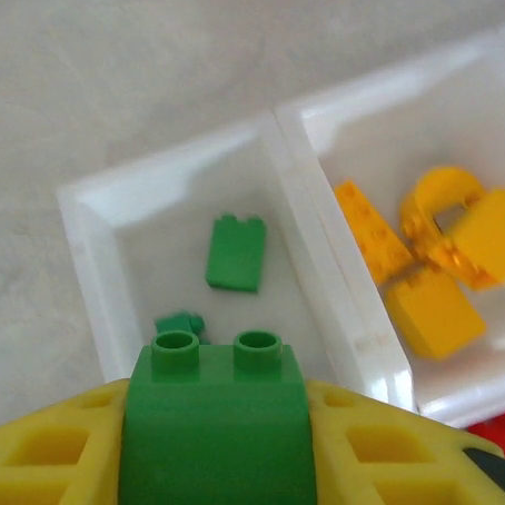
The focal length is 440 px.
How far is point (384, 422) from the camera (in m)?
0.070
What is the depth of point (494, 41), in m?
0.219
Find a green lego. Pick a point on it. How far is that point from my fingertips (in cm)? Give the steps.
Where the fingertips would meet: pixel (216, 404), depth: about 9.3 cm
Green lego: pixel (217, 411), depth: about 7.4 cm
Ahead = object depth - fingertip depth = 7.4 - 9.3 = -1.9 cm
Right of the fingertips: about 0.0 cm
Down from the fingertips: about -0.6 cm
Straight-line distance = sqrt(ahead^2 + right^2 + down^2) = sqrt((-1.9)^2 + 0.0^2 + (-0.6)^2) = 2.0 cm
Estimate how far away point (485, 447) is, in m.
0.063
